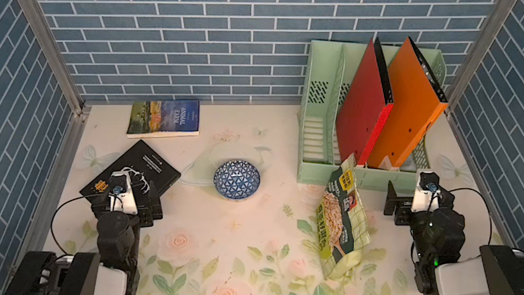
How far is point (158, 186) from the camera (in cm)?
102.2
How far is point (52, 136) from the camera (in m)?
1.14
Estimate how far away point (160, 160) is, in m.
1.05
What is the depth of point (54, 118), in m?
1.14
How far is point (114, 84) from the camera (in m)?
1.22
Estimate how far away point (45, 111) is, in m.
1.10
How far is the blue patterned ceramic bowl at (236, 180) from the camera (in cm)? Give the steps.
True span ≈ 10.9 cm
Opposite edges: (236, 159), (236, 201)
Span in pixels = 201 − 159 = 42 px
Focal length ≈ 390 px
Depth = focal length × true span / span in pixels = 390 × 10.9 / 42 = 101.2 cm
